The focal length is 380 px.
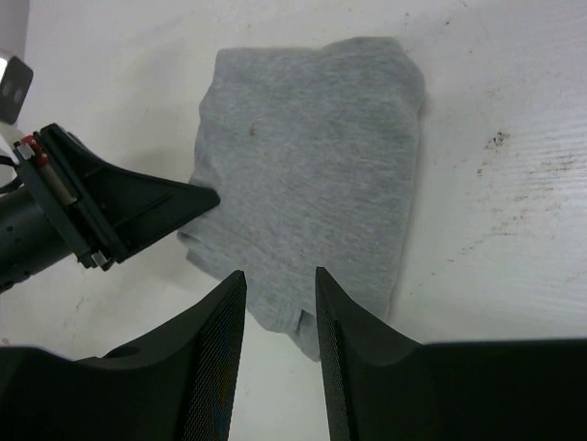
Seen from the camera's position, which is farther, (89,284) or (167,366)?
(89,284)

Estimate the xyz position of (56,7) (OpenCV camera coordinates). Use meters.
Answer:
(-0.357, -0.320, 0.570)

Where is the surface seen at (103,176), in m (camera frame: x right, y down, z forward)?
(-0.132, -0.030, 0.262)

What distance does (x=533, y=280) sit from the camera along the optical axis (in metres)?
0.180

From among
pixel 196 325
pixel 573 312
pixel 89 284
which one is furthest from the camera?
pixel 89 284

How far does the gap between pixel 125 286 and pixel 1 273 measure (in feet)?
0.498

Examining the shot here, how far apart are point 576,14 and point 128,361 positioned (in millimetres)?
232

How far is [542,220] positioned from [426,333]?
8.2 centimetres

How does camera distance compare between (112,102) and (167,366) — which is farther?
(112,102)

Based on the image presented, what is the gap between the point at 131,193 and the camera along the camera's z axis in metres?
0.270

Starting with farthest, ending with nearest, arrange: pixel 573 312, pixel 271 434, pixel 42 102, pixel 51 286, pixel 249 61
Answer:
1. pixel 42 102
2. pixel 51 286
3. pixel 249 61
4. pixel 271 434
5. pixel 573 312

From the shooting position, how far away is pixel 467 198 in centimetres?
20.1

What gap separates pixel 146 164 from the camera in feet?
1.269

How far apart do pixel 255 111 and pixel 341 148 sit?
0.081 m

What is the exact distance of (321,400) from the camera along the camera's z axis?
24.3 cm

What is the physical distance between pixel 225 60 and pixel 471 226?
0.224 metres

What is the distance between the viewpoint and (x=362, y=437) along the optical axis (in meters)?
0.065

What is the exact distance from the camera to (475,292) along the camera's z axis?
0.194 m

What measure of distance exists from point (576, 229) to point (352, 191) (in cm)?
11.3

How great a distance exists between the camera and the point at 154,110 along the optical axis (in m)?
0.386

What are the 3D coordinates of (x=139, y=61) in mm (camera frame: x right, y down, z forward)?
(-168, -173, 413)

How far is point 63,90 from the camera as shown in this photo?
1.739ft

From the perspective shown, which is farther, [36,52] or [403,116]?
[36,52]
